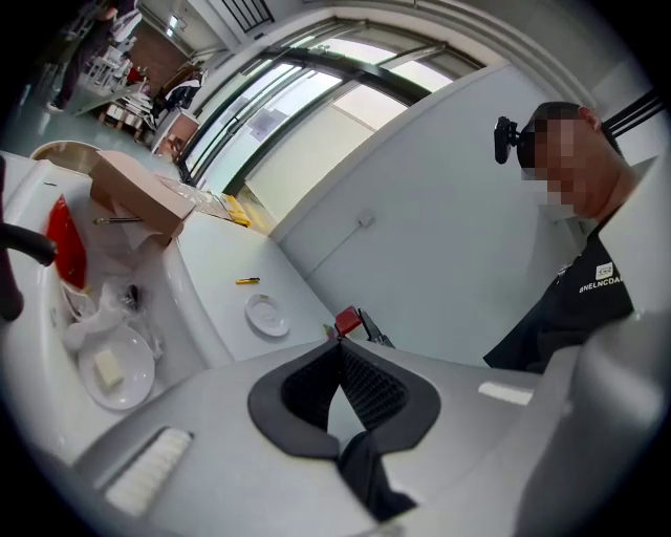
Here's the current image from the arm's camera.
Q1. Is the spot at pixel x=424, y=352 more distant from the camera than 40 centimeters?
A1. Yes.

